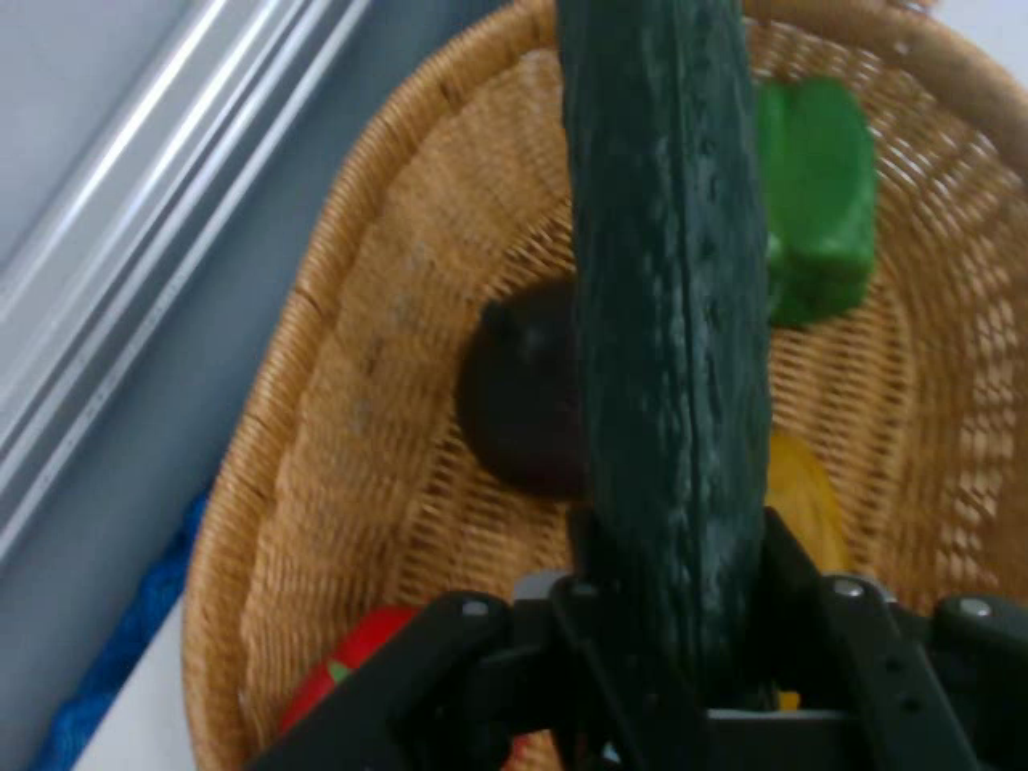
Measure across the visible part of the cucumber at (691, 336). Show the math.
True span ≈ 2.8 cm
Edges: (577, 343), (767, 332)
Span in the image = √((767 − 577)² + (343 − 332)²) = 190 px
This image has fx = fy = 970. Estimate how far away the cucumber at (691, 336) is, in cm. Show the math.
Distance = focal length × true span / span in the image = 970 × 2.8 / 190 = 14.3 cm
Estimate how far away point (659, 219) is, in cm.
13.8
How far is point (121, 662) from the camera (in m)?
0.643
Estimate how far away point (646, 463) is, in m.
0.142
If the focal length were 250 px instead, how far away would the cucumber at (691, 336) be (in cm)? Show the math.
Distance = focal length × true span / span in the image = 250 × 2.8 / 190 = 3.7 cm
